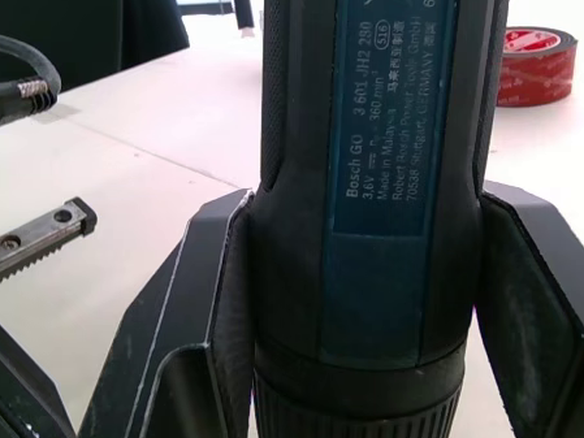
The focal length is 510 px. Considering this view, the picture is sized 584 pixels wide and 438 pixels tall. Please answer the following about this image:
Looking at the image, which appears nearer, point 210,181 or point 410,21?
point 410,21

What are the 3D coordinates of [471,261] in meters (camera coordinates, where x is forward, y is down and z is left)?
(0.077, 0.006, -0.027)

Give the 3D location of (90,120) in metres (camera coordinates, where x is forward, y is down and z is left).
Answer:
(0.576, -0.112, 0.229)

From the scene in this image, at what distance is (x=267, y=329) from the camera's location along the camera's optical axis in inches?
3.28

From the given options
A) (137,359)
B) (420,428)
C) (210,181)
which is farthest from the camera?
(210,181)

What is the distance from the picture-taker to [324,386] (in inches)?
3.23

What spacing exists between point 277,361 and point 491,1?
6.2 cm

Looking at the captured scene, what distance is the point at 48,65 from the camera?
0.497ft

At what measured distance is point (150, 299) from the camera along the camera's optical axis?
0.218 ft

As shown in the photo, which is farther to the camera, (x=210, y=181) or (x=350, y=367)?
(x=210, y=181)

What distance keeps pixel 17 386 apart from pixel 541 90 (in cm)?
46.1

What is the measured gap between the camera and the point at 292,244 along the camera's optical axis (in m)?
0.08

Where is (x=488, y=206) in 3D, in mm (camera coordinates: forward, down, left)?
(78, -2, -30)

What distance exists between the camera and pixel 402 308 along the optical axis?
0.07 meters

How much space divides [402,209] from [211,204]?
32mm

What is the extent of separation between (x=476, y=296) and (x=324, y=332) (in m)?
0.03

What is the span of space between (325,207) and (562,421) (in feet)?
0.13

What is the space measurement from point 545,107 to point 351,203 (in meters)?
0.46

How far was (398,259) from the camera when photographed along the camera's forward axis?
0.238 feet

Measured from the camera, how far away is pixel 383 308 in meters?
0.07

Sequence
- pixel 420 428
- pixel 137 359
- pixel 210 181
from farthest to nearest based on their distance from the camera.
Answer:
pixel 210 181
pixel 420 428
pixel 137 359

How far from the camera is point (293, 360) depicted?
0.08 meters

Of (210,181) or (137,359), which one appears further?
(210,181)
